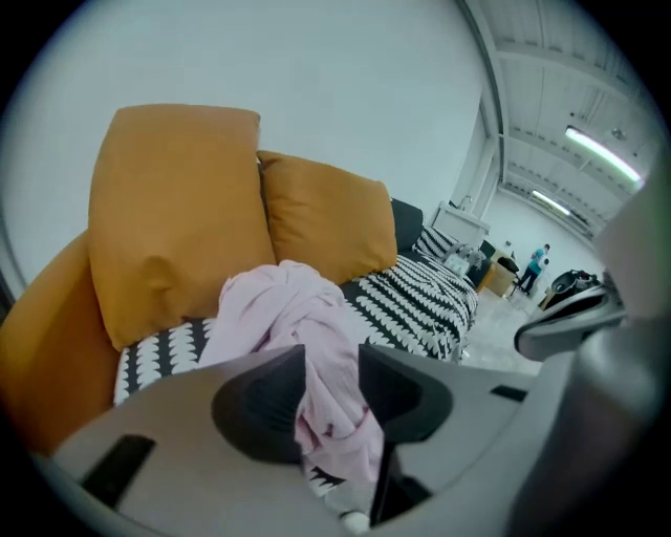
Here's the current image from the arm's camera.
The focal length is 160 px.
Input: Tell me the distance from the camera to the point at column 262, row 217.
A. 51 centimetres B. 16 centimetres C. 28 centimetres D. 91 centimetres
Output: C
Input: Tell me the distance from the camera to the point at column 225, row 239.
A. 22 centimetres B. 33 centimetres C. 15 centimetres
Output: A
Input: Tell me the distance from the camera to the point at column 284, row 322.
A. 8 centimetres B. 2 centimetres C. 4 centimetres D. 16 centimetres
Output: D
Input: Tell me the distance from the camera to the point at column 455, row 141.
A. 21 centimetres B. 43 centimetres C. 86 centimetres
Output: C
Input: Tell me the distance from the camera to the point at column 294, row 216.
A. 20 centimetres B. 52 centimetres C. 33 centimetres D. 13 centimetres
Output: C
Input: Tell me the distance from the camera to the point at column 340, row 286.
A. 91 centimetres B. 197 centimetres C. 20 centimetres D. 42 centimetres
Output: D
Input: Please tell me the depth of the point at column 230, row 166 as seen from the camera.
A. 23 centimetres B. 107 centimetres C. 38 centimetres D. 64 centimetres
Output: A
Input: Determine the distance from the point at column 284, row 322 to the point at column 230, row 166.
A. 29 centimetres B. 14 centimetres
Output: A
